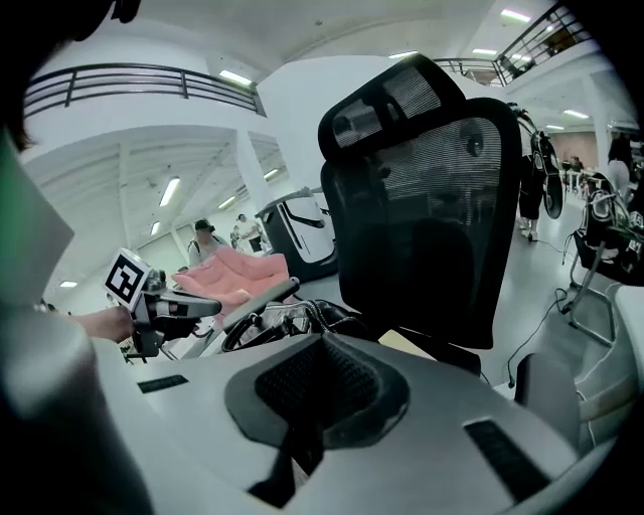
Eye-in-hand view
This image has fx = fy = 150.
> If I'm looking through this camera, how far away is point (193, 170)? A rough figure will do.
Approximately 226 cm.
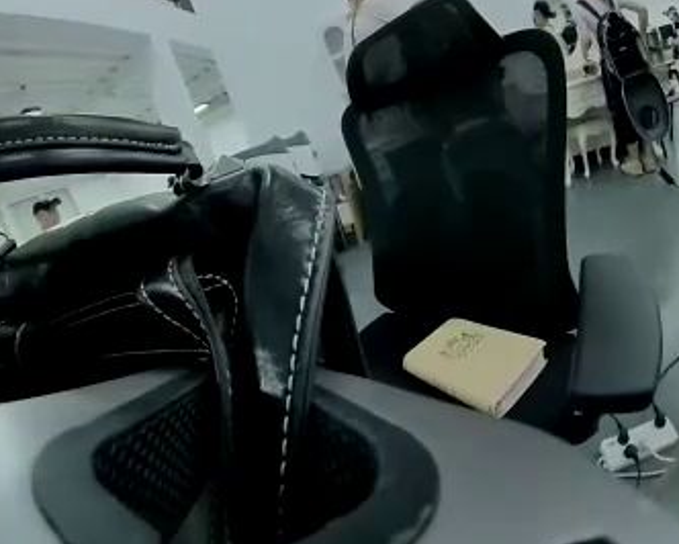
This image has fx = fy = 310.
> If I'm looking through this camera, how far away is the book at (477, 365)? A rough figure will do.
Approximately 56 cm.
